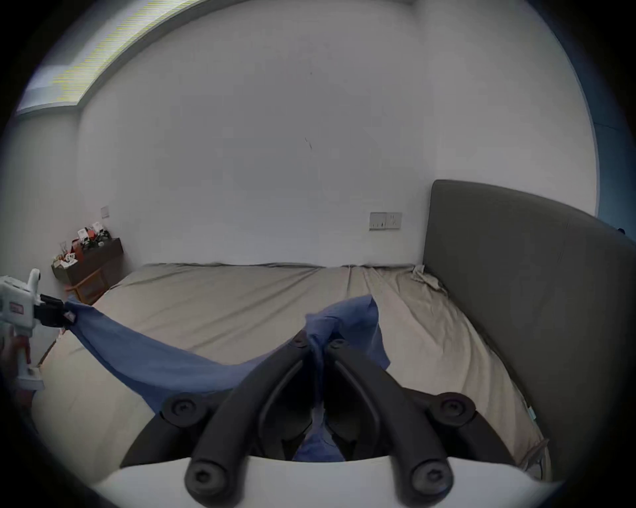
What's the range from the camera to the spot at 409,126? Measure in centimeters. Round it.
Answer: 73 cm
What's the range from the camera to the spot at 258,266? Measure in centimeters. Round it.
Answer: 103 cm
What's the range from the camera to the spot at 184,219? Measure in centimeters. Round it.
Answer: 93 cm
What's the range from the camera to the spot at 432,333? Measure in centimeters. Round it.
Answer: 52 cm
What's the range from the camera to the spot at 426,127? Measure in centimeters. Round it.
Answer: 72 cm
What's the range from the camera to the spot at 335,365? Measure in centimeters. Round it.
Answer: 8 cm
